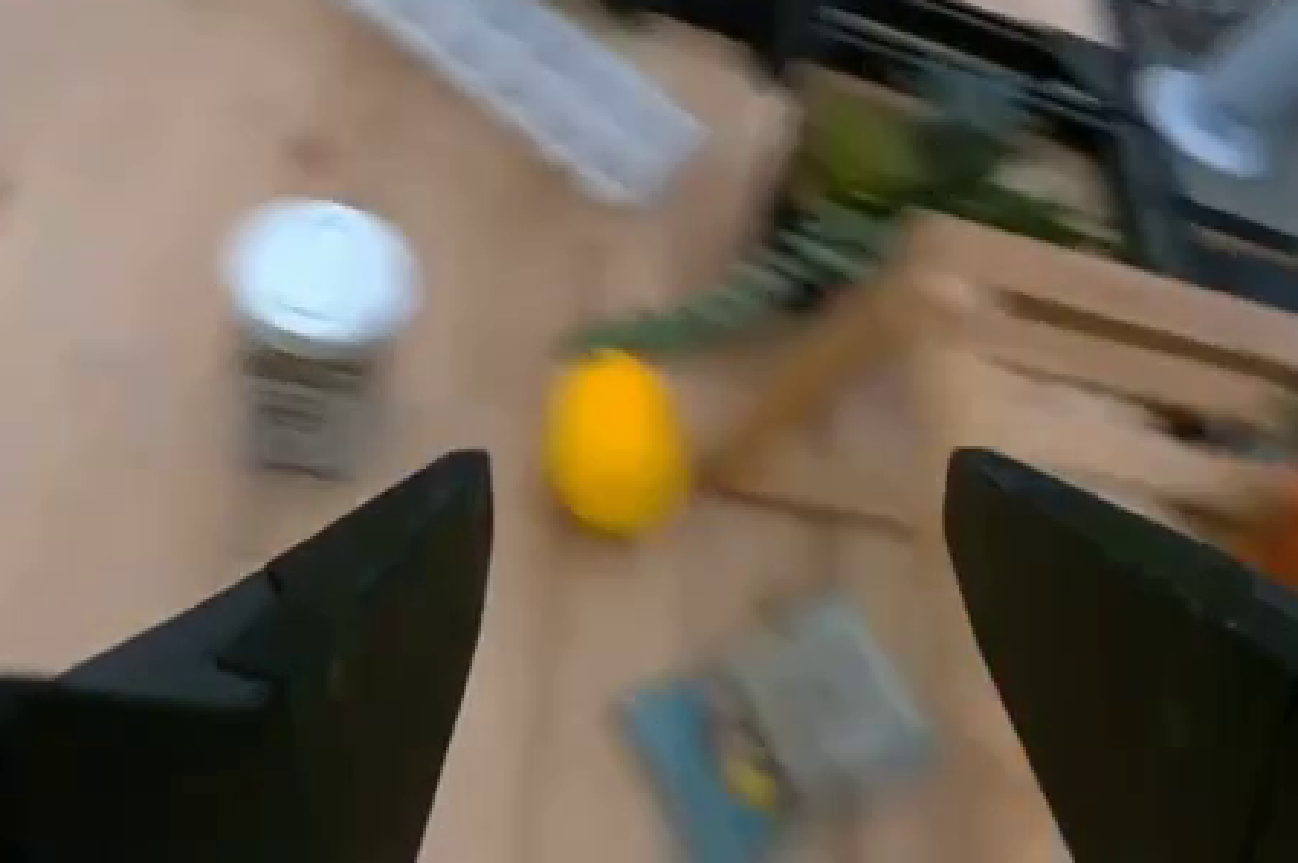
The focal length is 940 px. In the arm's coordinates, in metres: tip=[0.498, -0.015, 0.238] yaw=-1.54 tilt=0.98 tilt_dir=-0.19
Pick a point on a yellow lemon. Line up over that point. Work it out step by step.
Yellow lemon: at (612, 424)
Spot straight below the gripper: (430, 784)
Error right in the picture ≈ 0.042 m
Error up in the picture ≈ 0.109 m
Picture right, in the arm's axes = (cos(yaw), sin(yaw)) = (cos(-1.54), sin(-1.54)) = (0.031, -1.000)
Picture up, in the arm's axes = (-sin(yaw), cos(yaw)) = (1.000, 0.031)
Move = error right * picture right + error up * picture up = 0.042 * (0.031, -1.000) + 0.109 * (1.000, 0.031) = (0.110, -0.039) m
Goal = tip + move = (0.498, -0.015) + (0.110, -0.039) = (0.608, -0.054) m
Length of the move = sqrt(0.110^2 + (-0.039)^2) = 0.117 m
Lined up to begin with (within 0.02 m)? 0.117 >= 0.02, so no
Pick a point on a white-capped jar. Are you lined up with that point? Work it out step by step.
White-capped jar: at (323, 264)
Spot straight below the gripper: (430, 784)
Error right in the picture ≈ -0.058 m
Error up in the picture ≈ 0.109 m
Picture right, in the arm's axes = (cos(yaw), sin(yaw)) = (cos(-1.54), sin(-1.54)) = (0.031, -1.000)
Picture up, in the arm's axes = (-sin(yaw), cos(yaw)) = (1.000, 0.031)
Move = error right * picture right + error up * picture up = -0.058 * (0.031, -1.000) + 0.109 * (1.000, 0.031) = (0.107, 0.061) m
Goal = tip + move = (0.498, -0.015) + (0.107, 0.061) = (0.605, 0.046) m
Length of the move = sqrt(0.107^2 + 0.061^2) = 0.123 m
Lined up (within 0.02 m)? 0.123 >= 0.02, so no
